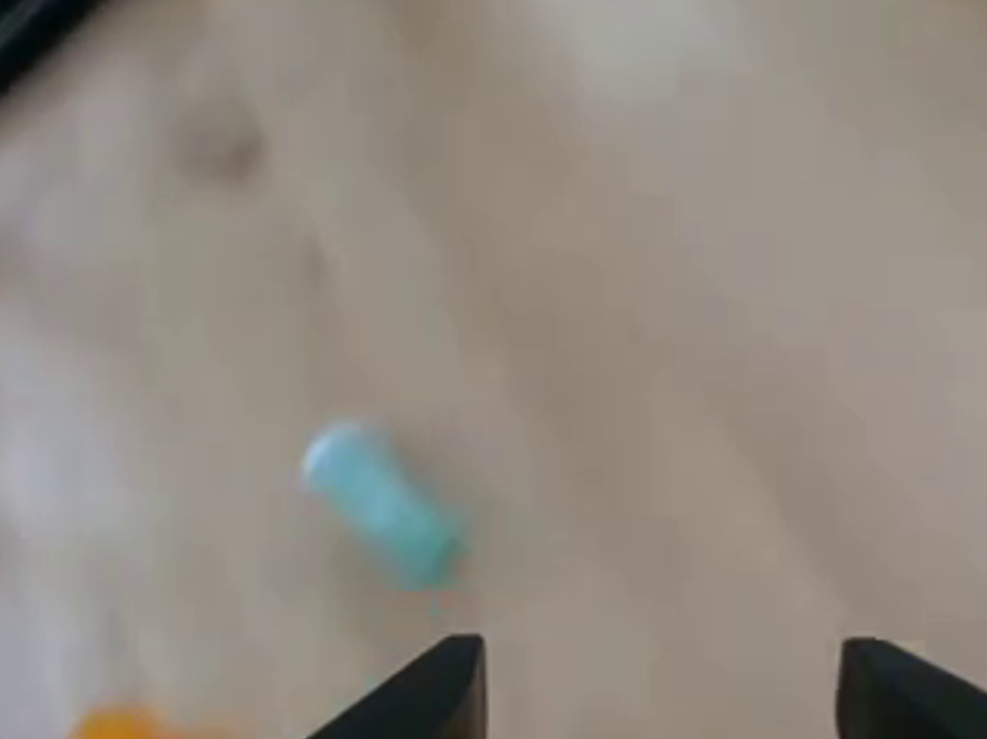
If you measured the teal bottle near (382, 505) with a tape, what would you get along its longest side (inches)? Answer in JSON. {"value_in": 2.7}
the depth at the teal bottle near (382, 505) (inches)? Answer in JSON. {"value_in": 13.7}
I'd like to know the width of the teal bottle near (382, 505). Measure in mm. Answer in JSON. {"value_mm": 29}
